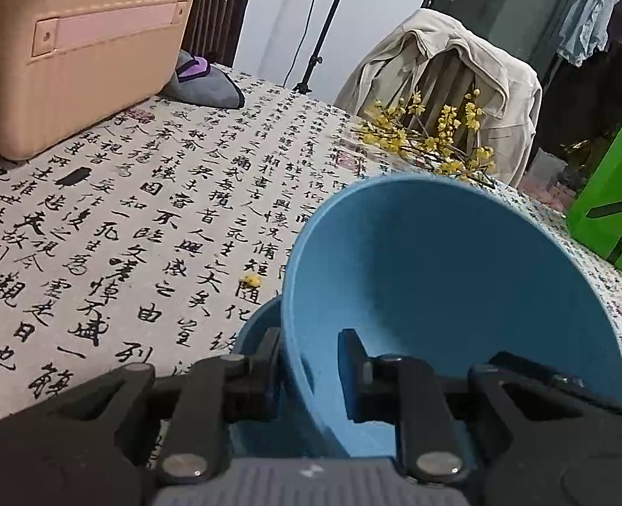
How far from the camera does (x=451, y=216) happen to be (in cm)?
19.0

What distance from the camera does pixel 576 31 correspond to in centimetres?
210.7

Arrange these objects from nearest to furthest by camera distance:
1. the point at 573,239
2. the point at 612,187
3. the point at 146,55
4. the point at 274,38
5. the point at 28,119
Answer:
the point at 28,119
the point at 146,55
the point at 612,187
the point at 573,239
the point at 274,38

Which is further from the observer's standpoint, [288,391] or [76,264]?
[76,264]

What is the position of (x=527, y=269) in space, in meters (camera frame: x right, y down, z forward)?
(0.101, 0.009, 0.186)

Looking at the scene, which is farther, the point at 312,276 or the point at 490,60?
the point at 490,60

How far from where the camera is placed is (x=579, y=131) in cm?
295.0

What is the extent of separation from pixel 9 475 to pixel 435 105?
4.828ft

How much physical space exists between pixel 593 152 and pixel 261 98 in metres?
3.70

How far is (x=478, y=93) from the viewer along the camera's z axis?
1275 mm

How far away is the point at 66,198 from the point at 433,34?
1211 millimetres

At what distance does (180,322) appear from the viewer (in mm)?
281

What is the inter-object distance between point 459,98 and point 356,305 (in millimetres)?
1330

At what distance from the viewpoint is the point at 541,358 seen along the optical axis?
0.18 metres

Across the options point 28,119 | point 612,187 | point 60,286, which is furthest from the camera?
point 612,187

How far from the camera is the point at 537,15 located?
1758 mm

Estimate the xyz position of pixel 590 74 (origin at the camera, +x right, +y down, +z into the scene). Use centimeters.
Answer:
(216.0, -134.0, 263.9)

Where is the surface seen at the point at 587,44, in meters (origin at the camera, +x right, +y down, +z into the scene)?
(1.761, -1.301, 2.119)

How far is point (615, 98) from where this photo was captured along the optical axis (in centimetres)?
269.3

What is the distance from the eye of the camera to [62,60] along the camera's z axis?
0.989 ft

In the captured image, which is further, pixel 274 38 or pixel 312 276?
pixel 274 38

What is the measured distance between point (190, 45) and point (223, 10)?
242 mm

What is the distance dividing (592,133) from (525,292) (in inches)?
144.39
